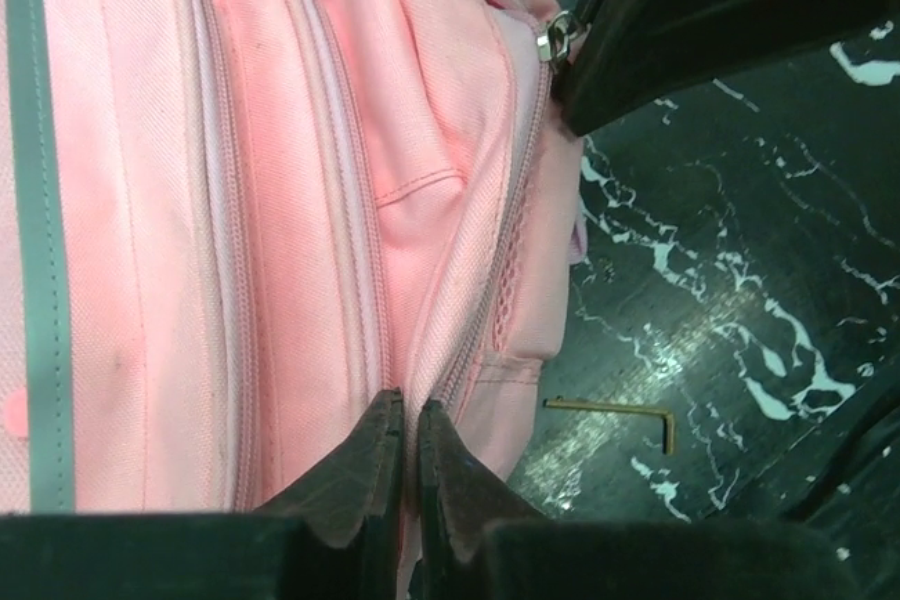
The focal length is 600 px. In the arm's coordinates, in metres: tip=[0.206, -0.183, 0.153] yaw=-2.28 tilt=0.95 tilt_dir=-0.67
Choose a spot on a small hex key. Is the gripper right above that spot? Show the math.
Small hex key: pixel (617, 409)
Where the gripper would land: (426, 395)
Offset right in the picture ≈ 0.090 m
Offset up in the picture ≈ -0.006 m
Picture right, in the arm's axes = (cos(yaw), sin(yaw)) = (cos(-2.28), sin(-2.28)) = (-0.651, -0.759)
Picture up, in the arm's axes = (-sin(yaw), cos(yaw)) = (0.759, -0.651)
Move = offset right × picture right + offset up × picture up = 0.090 × (-0.651, -0.759) + (-0.006) × (0.759, -0.651) = (-0.063, -0.064) m
Goal = tip + move = (0.206, -0.183) + (-0.063, -0.064) = (0.143, -0.247) m
Length of the move = √((-0.063)² + (-0.064)²) = 0.090 m
Lined up (within 0.02 m)? 0.090 ≥ 0.02, so no
